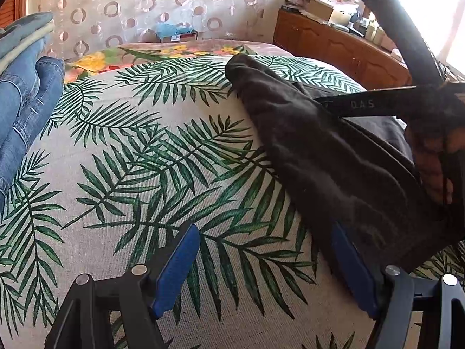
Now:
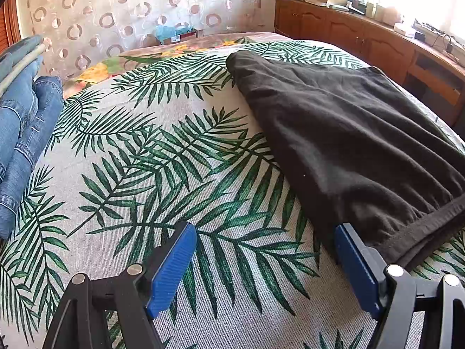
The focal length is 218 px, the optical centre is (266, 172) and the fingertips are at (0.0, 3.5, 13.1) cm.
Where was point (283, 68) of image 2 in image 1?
[287, 84]
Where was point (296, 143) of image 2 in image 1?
[298, 160]
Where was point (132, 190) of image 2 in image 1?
[136, 188]
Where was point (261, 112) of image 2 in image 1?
[264, 126]
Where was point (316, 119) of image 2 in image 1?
[317, 139]
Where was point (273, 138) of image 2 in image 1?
[275, 153]
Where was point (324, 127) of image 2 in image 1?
[323, 147]
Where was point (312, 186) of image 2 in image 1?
[312, 199]
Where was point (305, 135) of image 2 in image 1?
[306, 153]
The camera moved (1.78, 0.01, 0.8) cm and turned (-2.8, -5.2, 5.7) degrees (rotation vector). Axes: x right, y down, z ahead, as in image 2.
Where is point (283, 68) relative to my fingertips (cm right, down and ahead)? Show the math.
Match in image 1: (287, 84)
Lens distortion: small
With the camera's turn undone = (287, 84) rotated by (2.8, 5.2, -5.7) degrees = (298, 68)
Parallax in x = 298 - 283 = 15 px
Pixels from centre = 298 - 266 = 32 px
Depth = (focal length * move right - pixels from centre * move ahead) / parallax = (218 * 1.78 - 32 * 0.8) / 15 = (388.04 - 25.6) / 15 = 362.44 / 15 = 24.2 cm
Right of the camera: about 2.1 cm
Down from the camera: about -12.7 cm
From the fingertips = (right, down, depth) - fingertips = (2.1, -12.7, 24.2) - (0.0, 3.5, 13.1) = (2.1, -16.2, 11.1) cm
Would the fingertips close on that exact spot? no
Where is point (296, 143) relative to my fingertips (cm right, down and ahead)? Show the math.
Match in image 1: (298, 160)
Lens distortion: small
With the camera's turn undone = (298, 160) rotated by (2.8, 5.2, -5.7) degrees = (317, 145)
Parallax in x = 317 - 296 = 21 px
Pixels from centre = 317 - 266 = 51 px
Depth = (focal length * move right - pixels from centre * move ahead) / parallax = (218 * 1.78 - 51 * 0.8) / 21 = (388.04 - 40.8) / 21 = 347.24 / 21 = 16.5 cm
Right of the camera = (x - centre x) * depth / focal length = (296 - 266) * 16.5 / 218 = 2.3 cm
Down from the camera = (y - centre y) * depth / focal length = (143 - 172) * 16.5 / 218 = -2.2 cm
From the fingertips = (right, down, depth) - fingertips = (2.3, -2.2, 16.5) - (0.0, 3.5, 13.1) = (2.3, -5.7, 3.4) cm
Would the fingertips close on that exact spot? no
